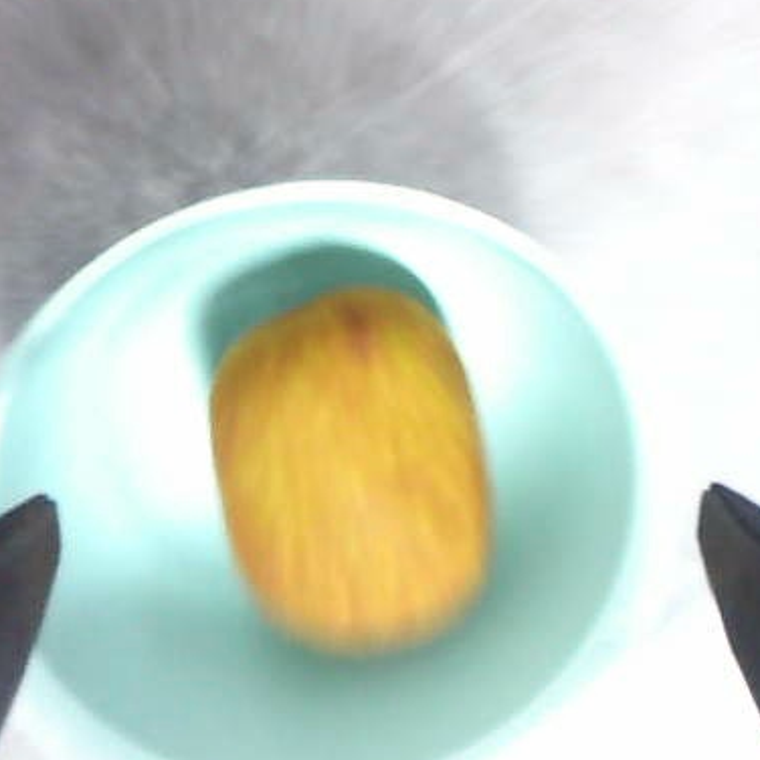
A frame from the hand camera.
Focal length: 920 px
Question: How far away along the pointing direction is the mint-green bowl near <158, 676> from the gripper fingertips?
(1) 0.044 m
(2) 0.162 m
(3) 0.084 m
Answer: (1)

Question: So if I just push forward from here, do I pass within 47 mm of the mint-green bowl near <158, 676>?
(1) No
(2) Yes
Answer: (1)

